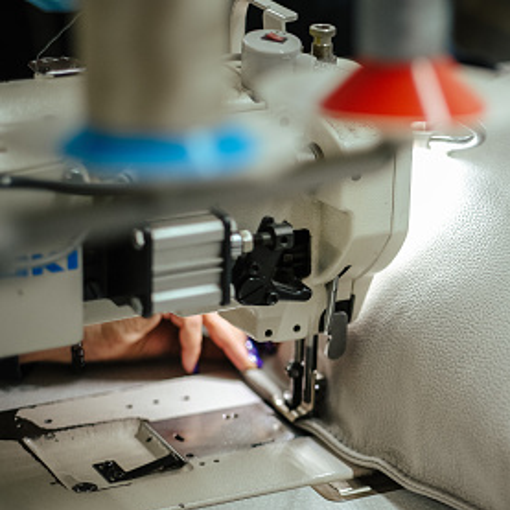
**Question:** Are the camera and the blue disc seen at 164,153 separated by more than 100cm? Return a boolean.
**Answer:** false

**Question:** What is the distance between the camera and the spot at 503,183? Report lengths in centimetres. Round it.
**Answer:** 109cm

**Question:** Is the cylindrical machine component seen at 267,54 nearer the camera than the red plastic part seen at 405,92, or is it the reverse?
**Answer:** the red plastic part

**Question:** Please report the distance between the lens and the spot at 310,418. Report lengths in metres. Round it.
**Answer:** 1.10m

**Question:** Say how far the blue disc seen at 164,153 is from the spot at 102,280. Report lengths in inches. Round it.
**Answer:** 10in

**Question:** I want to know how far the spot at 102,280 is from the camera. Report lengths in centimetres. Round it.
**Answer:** 94cm

